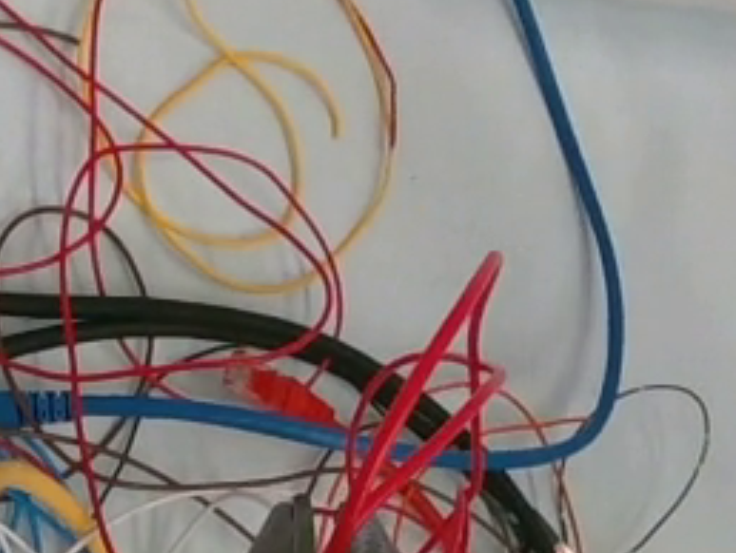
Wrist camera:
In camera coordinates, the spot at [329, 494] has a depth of 35.2 centimetres.
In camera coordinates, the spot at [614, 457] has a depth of 44.0 centimetres.
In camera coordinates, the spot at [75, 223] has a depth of 32.9 centimetres.
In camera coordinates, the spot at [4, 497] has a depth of 29.7 centimetres.
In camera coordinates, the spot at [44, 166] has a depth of 32.8 centimetres.
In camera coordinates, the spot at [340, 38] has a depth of 40.6 centimetres.
